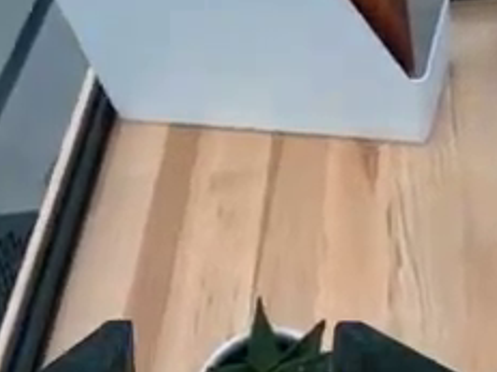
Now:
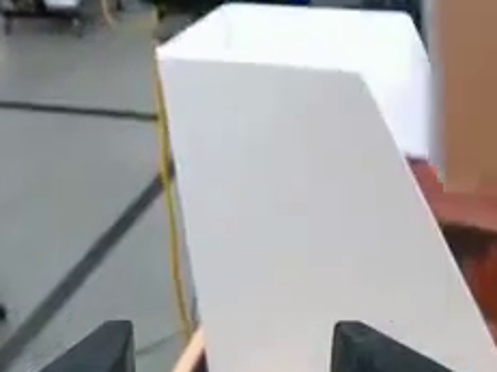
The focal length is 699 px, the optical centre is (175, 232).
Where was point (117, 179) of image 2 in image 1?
out of view
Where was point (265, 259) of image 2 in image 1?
out of view
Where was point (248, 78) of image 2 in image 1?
out of view
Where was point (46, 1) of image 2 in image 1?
out of view
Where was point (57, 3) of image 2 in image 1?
out of view
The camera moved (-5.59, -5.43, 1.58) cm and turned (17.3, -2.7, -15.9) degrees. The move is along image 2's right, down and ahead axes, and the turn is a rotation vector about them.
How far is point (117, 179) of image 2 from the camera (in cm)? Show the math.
Match in image 1: out of view, so can't triangulate
Depth by eye ≈ 269.4 cm
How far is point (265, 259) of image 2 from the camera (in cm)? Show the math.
Match in image 1: out of view, so can't triangulate
Depth by eye ≈ 45.3 cm
